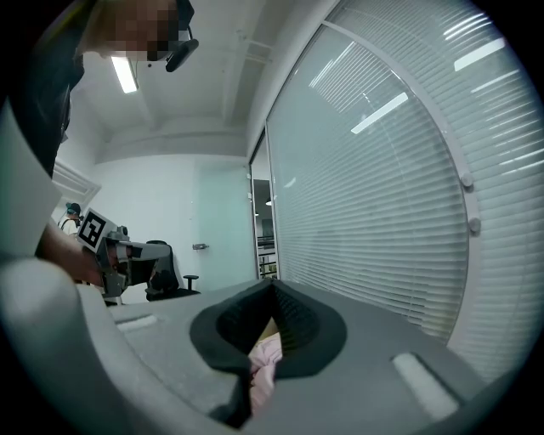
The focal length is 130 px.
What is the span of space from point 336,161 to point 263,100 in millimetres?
1678

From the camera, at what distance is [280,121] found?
1.01m

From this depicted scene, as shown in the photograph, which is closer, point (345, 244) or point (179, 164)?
point (345, 244)

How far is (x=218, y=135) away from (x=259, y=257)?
8.279ft

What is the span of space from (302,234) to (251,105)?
8.963ft

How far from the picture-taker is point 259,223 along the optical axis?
96.31 inches

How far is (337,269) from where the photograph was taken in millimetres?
549

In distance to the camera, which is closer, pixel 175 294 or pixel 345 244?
pixel 345 244

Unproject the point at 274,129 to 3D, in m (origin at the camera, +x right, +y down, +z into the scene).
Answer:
(0.018, -0.901, 1.156)

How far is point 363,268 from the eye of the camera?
1.404ft

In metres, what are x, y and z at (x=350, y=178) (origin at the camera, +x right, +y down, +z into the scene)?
(0.329, -0.165, 0.480)

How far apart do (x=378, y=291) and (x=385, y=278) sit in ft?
0.21

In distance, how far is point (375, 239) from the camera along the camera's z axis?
0.39 metres

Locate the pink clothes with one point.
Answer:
[261, 368]

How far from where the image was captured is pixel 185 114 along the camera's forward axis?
193.6 centimetres

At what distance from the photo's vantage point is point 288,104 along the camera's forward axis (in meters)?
0.88

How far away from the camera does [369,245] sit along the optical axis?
0.41m
